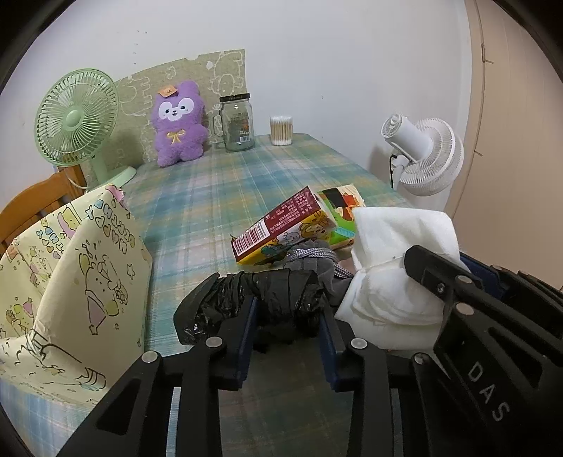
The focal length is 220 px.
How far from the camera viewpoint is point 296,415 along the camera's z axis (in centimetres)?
10.1

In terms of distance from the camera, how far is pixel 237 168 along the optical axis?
1.266 feet

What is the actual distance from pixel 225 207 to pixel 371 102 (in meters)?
0.65

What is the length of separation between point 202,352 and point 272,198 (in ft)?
0.79

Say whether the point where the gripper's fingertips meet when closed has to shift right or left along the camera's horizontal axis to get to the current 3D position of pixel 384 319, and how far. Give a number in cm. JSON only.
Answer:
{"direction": "right", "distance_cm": 5.7}

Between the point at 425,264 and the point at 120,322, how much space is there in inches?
7.27

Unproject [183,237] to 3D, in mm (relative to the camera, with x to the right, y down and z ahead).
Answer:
(-117, -10, 234)

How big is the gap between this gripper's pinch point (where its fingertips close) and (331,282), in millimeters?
33

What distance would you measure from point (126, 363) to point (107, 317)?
32mm

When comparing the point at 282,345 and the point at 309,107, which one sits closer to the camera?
the point at 282,345

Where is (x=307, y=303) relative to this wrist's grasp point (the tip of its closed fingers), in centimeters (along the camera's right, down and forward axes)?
(1.3, -0.5, -2.1)

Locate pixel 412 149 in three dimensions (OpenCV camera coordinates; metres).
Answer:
(0.388, -0.291, 0.520)

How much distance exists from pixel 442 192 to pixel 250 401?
1.29m

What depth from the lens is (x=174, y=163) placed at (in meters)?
0.46

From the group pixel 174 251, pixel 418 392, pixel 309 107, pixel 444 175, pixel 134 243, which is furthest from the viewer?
pixel 309 107

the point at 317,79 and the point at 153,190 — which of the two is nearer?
the point at 153,190

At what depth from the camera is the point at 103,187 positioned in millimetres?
132

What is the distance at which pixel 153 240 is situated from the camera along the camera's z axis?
0.765 feet

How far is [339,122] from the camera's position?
0.61 metres

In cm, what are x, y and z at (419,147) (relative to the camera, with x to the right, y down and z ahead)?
(41.1, -29.8, 50.9)

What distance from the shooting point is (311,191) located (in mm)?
139

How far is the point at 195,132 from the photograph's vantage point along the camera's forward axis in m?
0.43

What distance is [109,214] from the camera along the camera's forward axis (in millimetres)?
124

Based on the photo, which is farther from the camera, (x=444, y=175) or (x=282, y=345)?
(x=444, y=175)

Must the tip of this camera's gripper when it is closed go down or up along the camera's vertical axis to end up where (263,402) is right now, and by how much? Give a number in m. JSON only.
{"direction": "down", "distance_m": 0.063}

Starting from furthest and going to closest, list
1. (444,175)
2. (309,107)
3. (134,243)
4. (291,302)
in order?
(309,107), (444,175), (134,243), (291,302)

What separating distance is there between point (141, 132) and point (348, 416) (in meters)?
0.70
